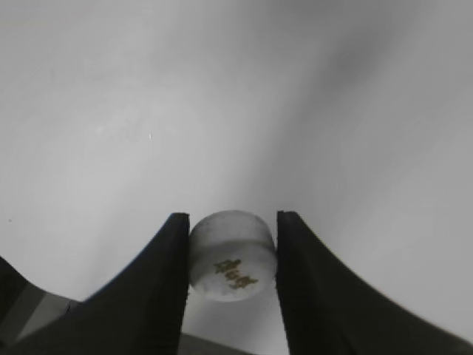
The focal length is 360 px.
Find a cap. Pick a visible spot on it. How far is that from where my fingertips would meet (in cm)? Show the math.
Where the fingertips would meet: pixel (234, 240), depth: about 12.1 cm
Cap: pixel (231, 255), depth: about 10.9 cm
Forward = object depth - fingertip depth = 10.9 - 12.1 = -1.2 cm
Right of the fingertips: about -0.1 cm
Down from the fingertips: about 0.2 cm
Total distance = sqrt(forward^2 + right^2 + down^2) = sqrt((-1.2)^2 + (-0.1)^2 + 0.2^2) = 1.2 cm
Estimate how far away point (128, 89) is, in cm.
24.1
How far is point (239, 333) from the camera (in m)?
0.336
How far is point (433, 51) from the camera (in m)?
0.242
